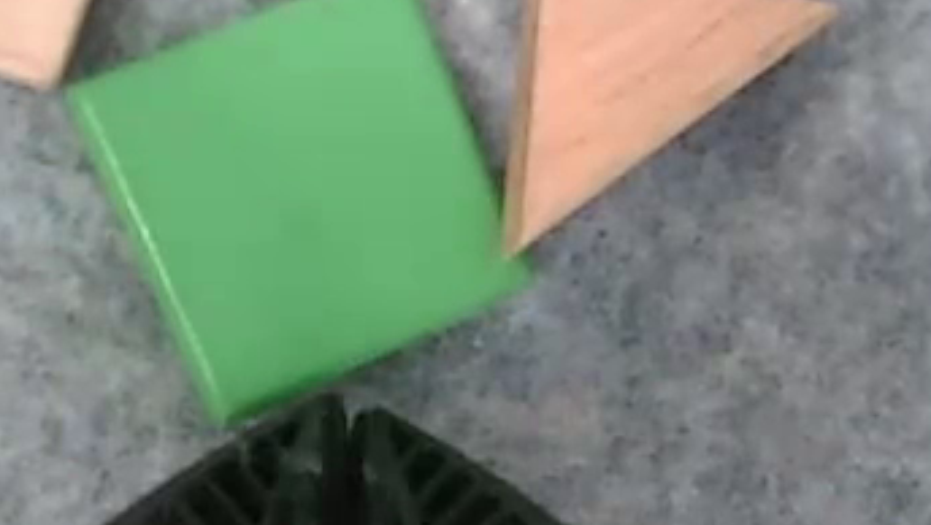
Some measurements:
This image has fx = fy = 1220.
Operator: Not the length, the width: how wide is the green square? Answer in cm. Answer in JSON.
Robot: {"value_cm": 3.5}
